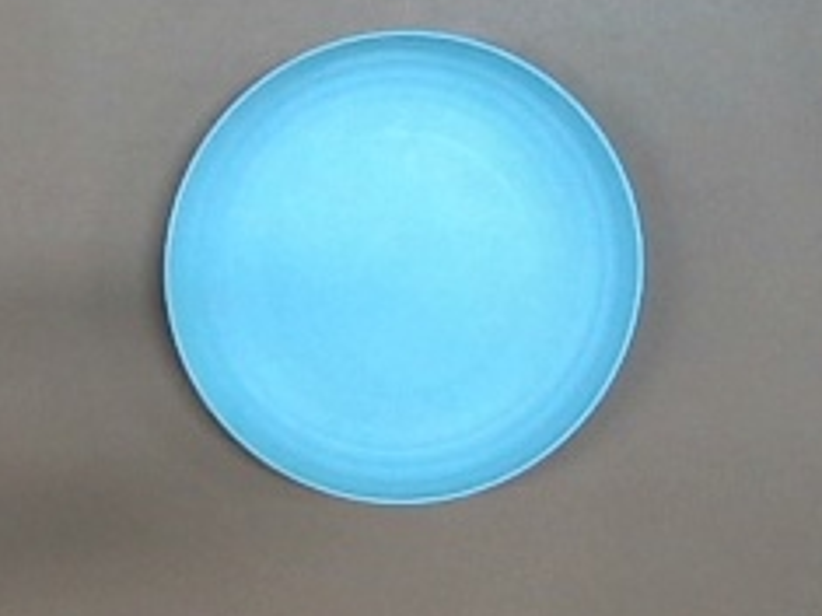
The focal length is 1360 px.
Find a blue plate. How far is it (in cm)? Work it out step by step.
Location: (404, 232)
Edge pixels: (166, 267), (641, 267)
Apparent size = 641 - 166 = 475 px
Real size ≈ 20.3 cm
Distance = focal length · real size / apparent size = 1360 · 20.3 / 475 = 58.1 cm
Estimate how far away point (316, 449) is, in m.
0.595
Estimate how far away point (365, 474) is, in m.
0.594
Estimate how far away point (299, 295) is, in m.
0.591
